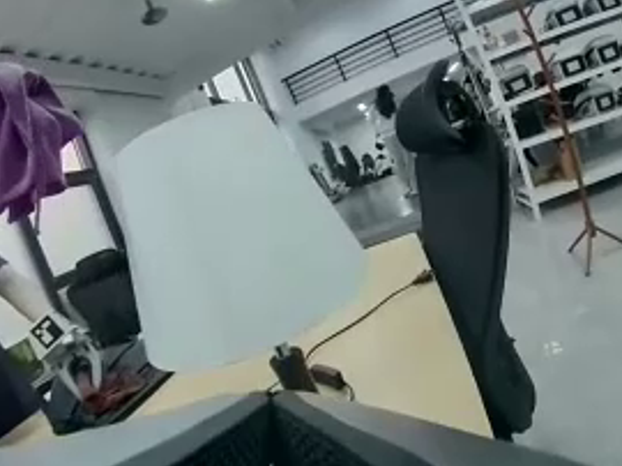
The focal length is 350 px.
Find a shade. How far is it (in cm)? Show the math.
Pixel: (220, 227)
Endpoints: (166, 123), (275, 342)
Size in the image = √((275 − 166)² + (342 − 123)²) = 245 px
Physical size ≈ 16.7 cm
Depth = focal length × physical size / size in the image = 350 × 16.7 / 245 = 23.9 cm
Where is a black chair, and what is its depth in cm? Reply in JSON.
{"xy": [475, 218], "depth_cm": 55.6}
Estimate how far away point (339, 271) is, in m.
0.240
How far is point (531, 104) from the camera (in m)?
2.580
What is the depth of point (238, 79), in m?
4.932
